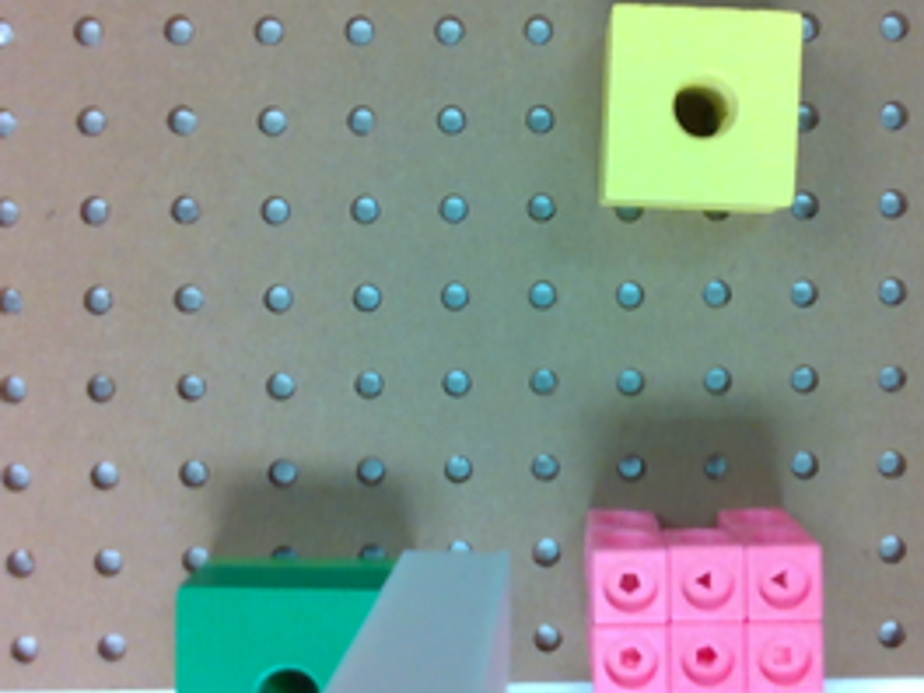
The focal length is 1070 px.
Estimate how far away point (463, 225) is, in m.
0.31
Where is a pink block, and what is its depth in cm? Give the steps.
Pixel: (782, 649)
Edge pixels: (747, 659), (824, 659)
Span in the image = 824 - 747 = 77 px
Physical span ≈ 2.0 cm
Depth = focal length · physical span / span in the image = 1070 · 2.0 / 77 = 27.8 cm
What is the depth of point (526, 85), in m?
0.31
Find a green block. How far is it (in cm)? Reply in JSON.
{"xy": [267, 631], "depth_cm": 28.3}
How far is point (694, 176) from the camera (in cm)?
27.8
